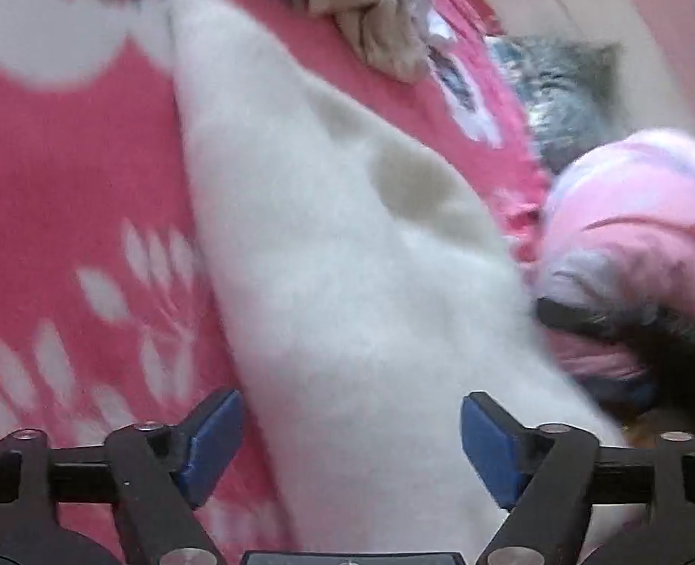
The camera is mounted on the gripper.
| sensor-to-point at (114, 472) distance | 8.3 centimeters |
| distance camera to the point at (274, 235) | 21.7 centimeters |
| range to the point at (126, 395) | 17.5 centimeters |
| farther target (the point at (306, 477), the point at (12, 224)) | the point at (306, 477) |
| the point at (259, 367) range from camera | 19.8 centimeters |
| the point at (41, 214) observed depth | 17.2 centimeters |
